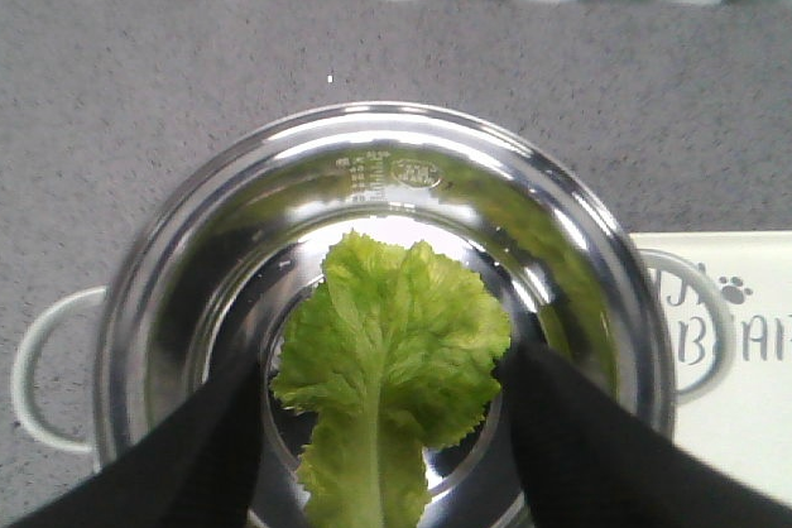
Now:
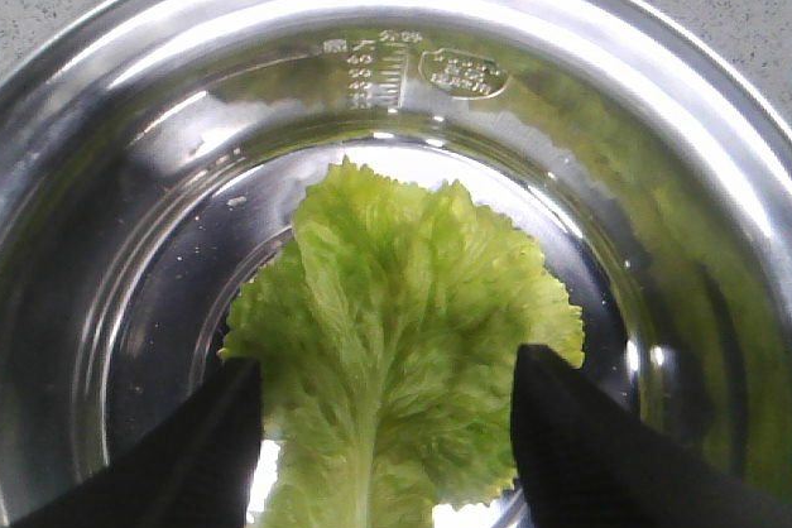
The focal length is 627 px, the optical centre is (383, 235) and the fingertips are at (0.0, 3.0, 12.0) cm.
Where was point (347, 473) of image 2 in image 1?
[363, 419]
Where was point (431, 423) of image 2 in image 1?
[416, 391]
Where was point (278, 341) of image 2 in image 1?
[314, 346]
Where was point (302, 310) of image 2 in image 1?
[329, 325]
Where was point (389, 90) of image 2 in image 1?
[377, 186]
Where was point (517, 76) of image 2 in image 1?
[445, 172]
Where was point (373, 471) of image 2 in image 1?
[379, 417]
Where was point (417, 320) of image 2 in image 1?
[403, 325]
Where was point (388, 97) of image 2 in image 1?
[376, 192]
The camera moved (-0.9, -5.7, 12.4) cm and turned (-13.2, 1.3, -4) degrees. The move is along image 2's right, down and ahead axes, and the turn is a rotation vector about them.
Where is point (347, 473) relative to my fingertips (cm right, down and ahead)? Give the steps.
Same point in image 1: (363, 419)
Lens distortion: small
With the camera's turn undone = (363, 419) rotated by (13.2, -1.3, 4) degrees = (342, 268)
Disparity in y = 268 − 473 = -205 px
Pixels from centre = 268 − 235 = 33 px
Depth = (focal length × move down − pixels from centre × move ahead) / disparity = (627 × (-5.7) − 33 × 12.4) / (-205) = (-3573.9 − 409.2) / (-205) = -3983.1 / (-205) = 19.4 cm
Right of the camera = (x − centre x) × depth / focal length = (347 − 383) × 19.4 / 627 = -1.1 cm
Down from the camera = (y − centre y) × depth / focal length = (473 − 235) × 19.4 / 627 = 7.4 cm
From the fingertips = (right, down, depth) − fingertips = (-1.1, 7.4, 19.4) − (0.0, 3.0, 12.0) = (-1.1, 4.4, 7.4) cm
Would the fingertips close on that exact spot? no
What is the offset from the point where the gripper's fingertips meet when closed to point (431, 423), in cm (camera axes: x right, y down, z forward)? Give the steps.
Same point in image 1: (416, 391)
Lens distortion: small
With the camera's turn undone = (416, 391) rotated by (13.2, -1.3, 4) degrees = (395, 245)
Disparity in y = 245 − 423 = -178 px
Pixels from centre = 245 − 235 = 10 px
Depth = (focal length × move down − pixels from centre × move ahead) / disparity = (627 × (-5.7) − 10 × 12.4) / (-178) = (-3573.9 − 124) / (-178) = -3697.9 / (-178) = 20.8 cm
Right of the camera = (x − centre x) × depth / focal length = (431 − 383) × 20.8 / 627 = 1.6 cm
Down from the camera = (y − centre y) × depth / focal length = (423 − 235) × 20.8 / 627 = 6.2 cm
From the fingertips = (right, down, depth) − fingertips = (1.6, 6.2, 20.8) − (0.0, 3.0, 12.0) = (1.6, 3.2, 8.8) cm
Would the fingertips close on that exact spot? no
